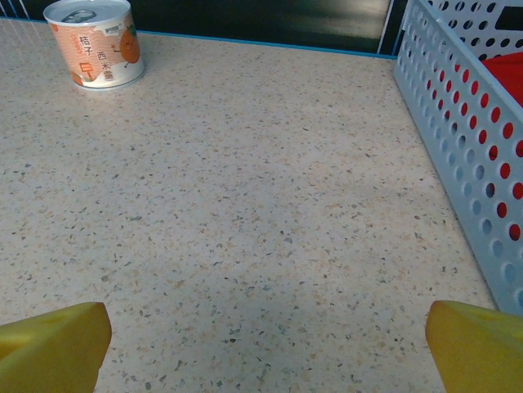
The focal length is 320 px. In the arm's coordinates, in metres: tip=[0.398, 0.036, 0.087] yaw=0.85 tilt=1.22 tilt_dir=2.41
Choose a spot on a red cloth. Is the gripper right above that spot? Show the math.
Red cloth: at (505, 67)
Going straight down, the gripper lands at: (261, 386)
Gap right in the picture ≈ 0.242 m
Gap up in the picture ≈ 0.276 m
Picture right, in the arm's axes = (cos(yaw), sin(yaw)) = (cos(0.85), sin(0.85)) = (0.660, 0.751)
Picture up, in the arm's axes = (-sin(yaw), cos(yaw)) = (-0.751, 0.660)
Move = gap right × picture right + gap up × picture up = 0.242 × (0.660, 0.751) + 0.276 × (-0.751, 0.660) = (-0.048, 0.364) m
Goal = tip + move = (0.398, 0.036) + (-0.048, 0.364) = (0.350, 0.400) m
Length of the move = √((-0.048)² + 0.364²) = 0.367 m
Lined up (within 0.02 m)? 0.367 ≥ 0.02, so no
